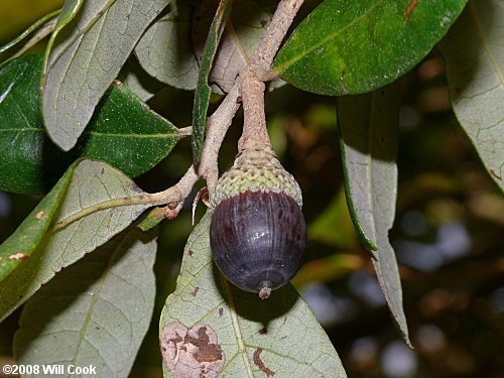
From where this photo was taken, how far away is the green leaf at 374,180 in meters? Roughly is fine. 0.16 m
